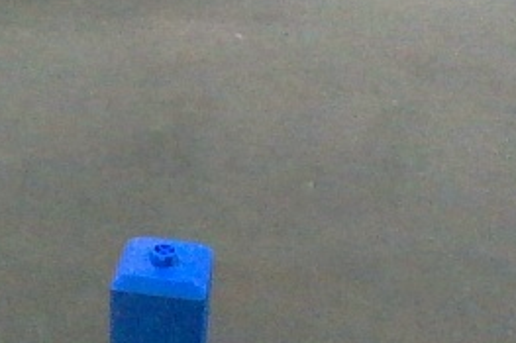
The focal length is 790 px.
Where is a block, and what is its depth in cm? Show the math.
Pixel: (163, 322)
Edges: (110, 318), (208, 325)
Span in pixels = sqrt((208 - 110)^2 + (325 - 318)^2) = 98 px
Physical span: about 4.7 cm
Depth = focal length * physical span / span in pixels = 790 * 4.7 / 98 = 37.9 cm
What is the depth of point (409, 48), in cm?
97.6
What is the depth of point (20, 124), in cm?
71.4
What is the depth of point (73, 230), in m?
0.552
